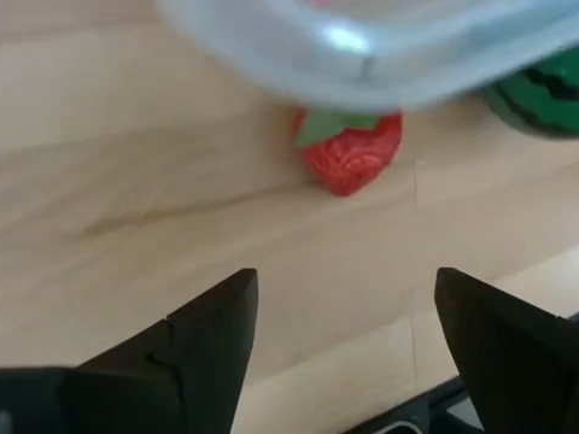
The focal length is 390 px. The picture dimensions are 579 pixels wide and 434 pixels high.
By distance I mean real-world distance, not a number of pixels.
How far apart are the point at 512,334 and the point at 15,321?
122 millimetres

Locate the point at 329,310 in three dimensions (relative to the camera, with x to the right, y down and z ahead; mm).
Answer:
(16, 35, 147)

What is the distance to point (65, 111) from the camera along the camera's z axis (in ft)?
0.33

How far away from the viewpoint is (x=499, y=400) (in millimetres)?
74

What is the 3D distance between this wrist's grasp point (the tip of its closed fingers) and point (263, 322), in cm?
4.2

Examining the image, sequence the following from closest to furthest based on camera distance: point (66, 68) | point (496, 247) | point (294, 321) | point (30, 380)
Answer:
point (30, 380), point (66, 68), point (294, 321), point (496, 247)

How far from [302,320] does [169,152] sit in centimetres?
7.4

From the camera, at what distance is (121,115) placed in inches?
4.18

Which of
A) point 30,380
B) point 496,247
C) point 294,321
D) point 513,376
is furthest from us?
point 496,247

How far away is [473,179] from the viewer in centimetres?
15.8

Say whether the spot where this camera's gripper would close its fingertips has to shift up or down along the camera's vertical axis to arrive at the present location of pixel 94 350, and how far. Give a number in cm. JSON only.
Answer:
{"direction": "down", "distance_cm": 1.9}

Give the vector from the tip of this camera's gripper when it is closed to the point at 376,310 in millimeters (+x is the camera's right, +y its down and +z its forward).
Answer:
(18, 18, 47)

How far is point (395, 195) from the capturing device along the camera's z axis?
145 mm

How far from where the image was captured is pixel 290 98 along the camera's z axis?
0.12 m

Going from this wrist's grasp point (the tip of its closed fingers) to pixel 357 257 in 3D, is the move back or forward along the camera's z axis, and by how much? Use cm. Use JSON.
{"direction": "forward", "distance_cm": 3.7}

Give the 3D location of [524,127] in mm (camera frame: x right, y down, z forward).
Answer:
(79, -30, 125)

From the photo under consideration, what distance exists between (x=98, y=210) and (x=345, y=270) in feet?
0.28

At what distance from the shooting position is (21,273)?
4.19 inches

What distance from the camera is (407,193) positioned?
5.79 inches

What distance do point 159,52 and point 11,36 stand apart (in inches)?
1.27

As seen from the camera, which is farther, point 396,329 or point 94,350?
point 396,329

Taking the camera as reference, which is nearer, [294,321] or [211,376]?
[211,376]

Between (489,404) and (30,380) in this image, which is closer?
(30,380)

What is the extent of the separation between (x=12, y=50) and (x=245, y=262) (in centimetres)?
8.1

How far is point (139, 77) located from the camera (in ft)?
0.35

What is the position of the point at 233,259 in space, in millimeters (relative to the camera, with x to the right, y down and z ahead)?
(-18, 14, 128)

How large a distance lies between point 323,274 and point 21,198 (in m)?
0.09
